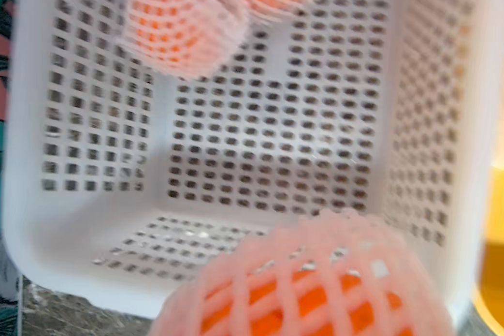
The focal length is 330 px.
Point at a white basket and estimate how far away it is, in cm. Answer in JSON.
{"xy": [349, 113], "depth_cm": 26.6}
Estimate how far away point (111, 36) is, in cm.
23.4
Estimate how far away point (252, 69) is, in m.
0.28
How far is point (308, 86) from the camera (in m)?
0.27
